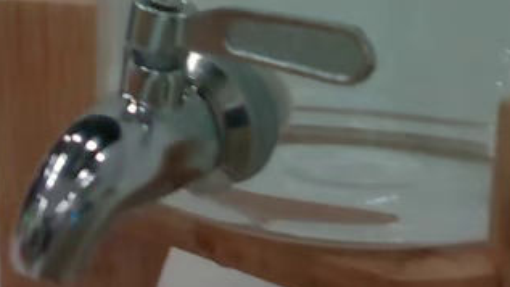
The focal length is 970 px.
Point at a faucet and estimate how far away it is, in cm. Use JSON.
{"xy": [198, 108], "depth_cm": 21.6}
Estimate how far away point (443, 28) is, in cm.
22.7
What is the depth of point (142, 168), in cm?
20.3
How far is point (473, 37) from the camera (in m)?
0.229
